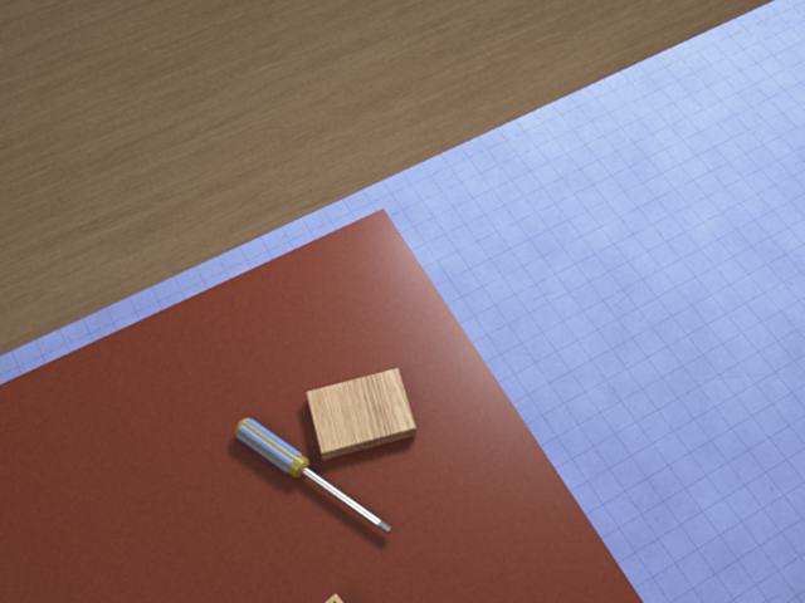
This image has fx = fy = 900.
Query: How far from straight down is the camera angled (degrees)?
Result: 29 degrees.
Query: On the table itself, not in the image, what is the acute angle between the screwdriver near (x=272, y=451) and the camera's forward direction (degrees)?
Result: 54 degrees.
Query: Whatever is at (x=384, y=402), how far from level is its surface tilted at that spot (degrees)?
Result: 0 degrees.
